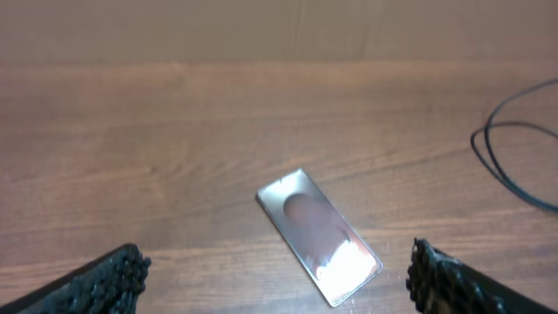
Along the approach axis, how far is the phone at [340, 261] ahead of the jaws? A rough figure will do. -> 17 cm or so.
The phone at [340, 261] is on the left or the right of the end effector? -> My answer: right.
